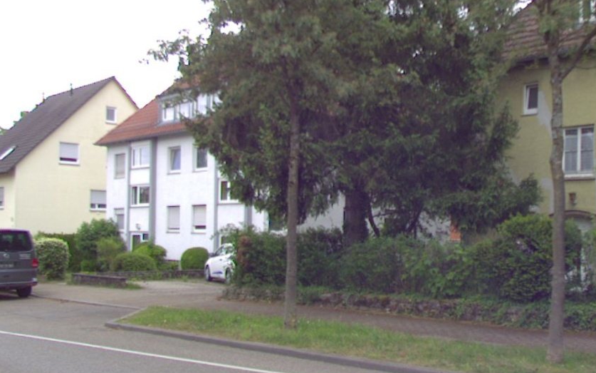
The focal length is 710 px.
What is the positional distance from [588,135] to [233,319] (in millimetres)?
11878

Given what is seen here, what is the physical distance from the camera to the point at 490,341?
34.1 ft

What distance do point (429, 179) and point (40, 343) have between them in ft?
30.5

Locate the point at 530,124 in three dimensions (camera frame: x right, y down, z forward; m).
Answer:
(6.88, -1.78, 20.54)

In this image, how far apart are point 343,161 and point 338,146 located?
13.9 inches

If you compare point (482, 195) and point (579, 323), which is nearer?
point (579, 323)

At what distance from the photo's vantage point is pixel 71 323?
1467 cm

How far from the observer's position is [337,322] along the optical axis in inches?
512

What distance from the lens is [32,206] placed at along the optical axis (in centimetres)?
4357

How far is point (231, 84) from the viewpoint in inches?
477

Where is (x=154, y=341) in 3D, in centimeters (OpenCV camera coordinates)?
(-228, 243, 1160)

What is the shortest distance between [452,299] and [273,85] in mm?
5049

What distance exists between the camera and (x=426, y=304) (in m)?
13.1

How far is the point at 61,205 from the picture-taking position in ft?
147

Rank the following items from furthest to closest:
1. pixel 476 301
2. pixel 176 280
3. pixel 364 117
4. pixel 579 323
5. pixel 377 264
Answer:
pixel 176 280 > pixel 364 117 > pixel 377 264 > pixel 476 301 > pixel 579 323

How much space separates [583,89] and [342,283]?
9.10m

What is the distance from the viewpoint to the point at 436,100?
16189mm

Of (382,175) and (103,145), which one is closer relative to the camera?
(382,175)

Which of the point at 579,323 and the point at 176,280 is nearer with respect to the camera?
the point at 579,323

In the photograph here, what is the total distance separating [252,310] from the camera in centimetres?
1538

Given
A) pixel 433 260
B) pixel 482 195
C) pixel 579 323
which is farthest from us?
pixel 482 195

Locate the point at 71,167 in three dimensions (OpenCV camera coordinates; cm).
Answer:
(-1380, -105, 4528)

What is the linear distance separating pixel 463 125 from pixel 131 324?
850 centimetres
